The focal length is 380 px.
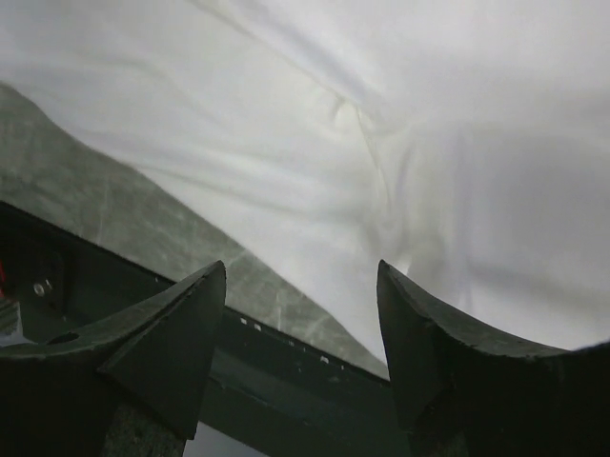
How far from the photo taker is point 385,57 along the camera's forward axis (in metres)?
0.183

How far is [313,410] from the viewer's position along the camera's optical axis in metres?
0.279

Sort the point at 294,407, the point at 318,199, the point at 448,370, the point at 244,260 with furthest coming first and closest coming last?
the point at 294,407, the point at 244,260, the point at 318,199, the point at 448,370

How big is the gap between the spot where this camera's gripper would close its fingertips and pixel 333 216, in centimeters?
7.7

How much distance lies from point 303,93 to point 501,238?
132 millimetres

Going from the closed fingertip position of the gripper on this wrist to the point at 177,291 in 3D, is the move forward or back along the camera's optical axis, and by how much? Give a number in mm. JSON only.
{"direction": "back", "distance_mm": 41}

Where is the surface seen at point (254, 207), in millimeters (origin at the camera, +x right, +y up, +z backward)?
(-36, 12, -232)

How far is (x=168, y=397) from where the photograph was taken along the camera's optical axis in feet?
0.300

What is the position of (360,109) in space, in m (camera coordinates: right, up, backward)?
(0.025, 0.061, -0.193)

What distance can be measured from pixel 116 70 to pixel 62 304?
0.657ft

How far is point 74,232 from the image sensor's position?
0.950 ft

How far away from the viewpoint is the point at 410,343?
3.77 inches

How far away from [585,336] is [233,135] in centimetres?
22.9

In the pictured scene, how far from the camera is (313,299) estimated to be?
24.6 centimetres

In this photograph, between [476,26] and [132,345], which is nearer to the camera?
[132,345]

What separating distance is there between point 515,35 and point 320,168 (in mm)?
110

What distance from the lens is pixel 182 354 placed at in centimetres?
10.1

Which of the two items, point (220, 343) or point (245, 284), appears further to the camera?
point (220, 343)

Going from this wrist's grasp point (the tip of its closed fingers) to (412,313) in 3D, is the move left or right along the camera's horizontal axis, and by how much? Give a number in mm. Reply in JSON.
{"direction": "right", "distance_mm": 30}

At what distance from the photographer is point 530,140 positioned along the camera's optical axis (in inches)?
7.09

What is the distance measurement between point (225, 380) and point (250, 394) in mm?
23

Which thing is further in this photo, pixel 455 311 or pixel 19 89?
pixel 19 89

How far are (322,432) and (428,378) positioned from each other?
238 millimetres

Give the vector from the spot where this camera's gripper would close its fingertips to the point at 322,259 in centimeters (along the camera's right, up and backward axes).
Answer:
(1.1, -0.2, -8.2)

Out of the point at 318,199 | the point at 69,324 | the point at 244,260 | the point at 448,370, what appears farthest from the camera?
the point at 69,324

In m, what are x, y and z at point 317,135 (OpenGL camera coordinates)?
(0.003, 0.050, -0.204)

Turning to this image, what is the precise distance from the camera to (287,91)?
20.1 centimetres
